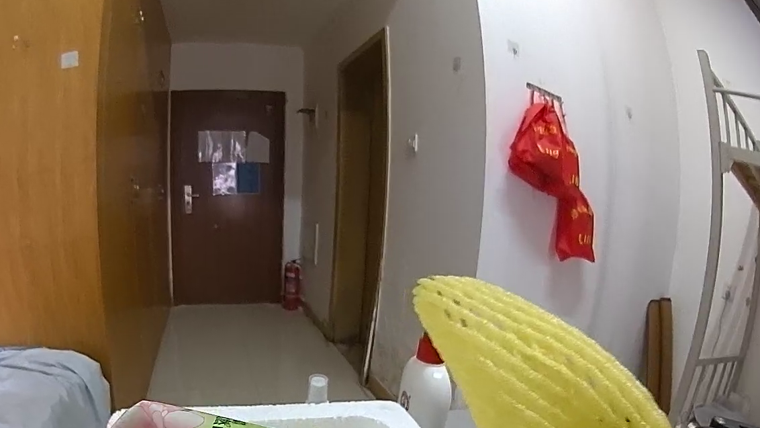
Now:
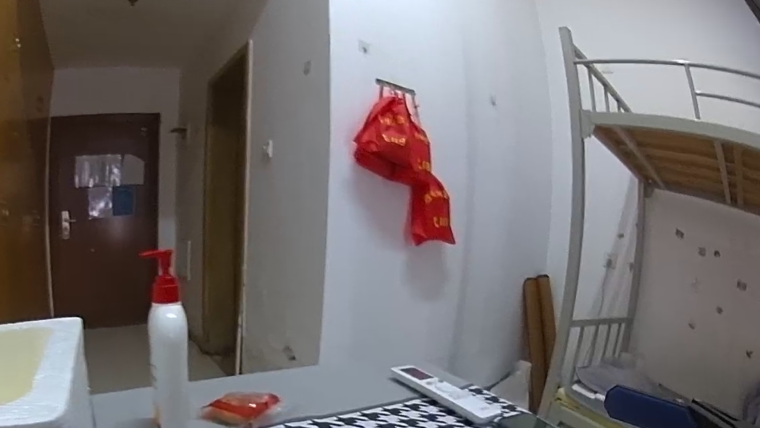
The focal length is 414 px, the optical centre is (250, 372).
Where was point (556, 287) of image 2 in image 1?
[679, 315]
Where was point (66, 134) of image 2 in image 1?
[188, 108]
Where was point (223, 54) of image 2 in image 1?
[355, 38]
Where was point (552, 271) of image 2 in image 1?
[674, 295]
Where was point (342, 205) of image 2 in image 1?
[495, 214]
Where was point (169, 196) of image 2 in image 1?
[295, 177]
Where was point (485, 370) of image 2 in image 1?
hidden
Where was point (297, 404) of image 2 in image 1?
out of view
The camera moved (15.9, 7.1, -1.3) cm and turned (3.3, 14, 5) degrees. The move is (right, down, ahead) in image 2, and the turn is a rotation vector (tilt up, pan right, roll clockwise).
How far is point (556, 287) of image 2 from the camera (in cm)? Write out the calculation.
In image 1: (679, 315)
Lens distortion: too large to triangulate
Depth ≈ 191.9 cm
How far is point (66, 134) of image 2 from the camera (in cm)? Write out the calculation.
In image 1: (188, 108)
Lens distortion: too large to triangulate
Depth ≈ 301.4 cm
